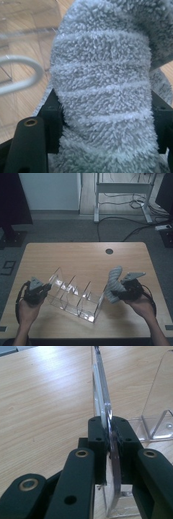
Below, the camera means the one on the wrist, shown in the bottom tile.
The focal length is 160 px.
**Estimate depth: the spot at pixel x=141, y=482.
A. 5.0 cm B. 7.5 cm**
B

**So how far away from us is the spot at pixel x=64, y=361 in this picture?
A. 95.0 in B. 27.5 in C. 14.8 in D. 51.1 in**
C

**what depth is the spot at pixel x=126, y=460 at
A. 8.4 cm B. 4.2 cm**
A

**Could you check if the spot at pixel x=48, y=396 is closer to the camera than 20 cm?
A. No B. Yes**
A

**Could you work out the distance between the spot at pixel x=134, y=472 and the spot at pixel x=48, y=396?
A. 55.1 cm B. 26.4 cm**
B

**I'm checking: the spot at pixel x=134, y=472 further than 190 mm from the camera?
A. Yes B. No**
B

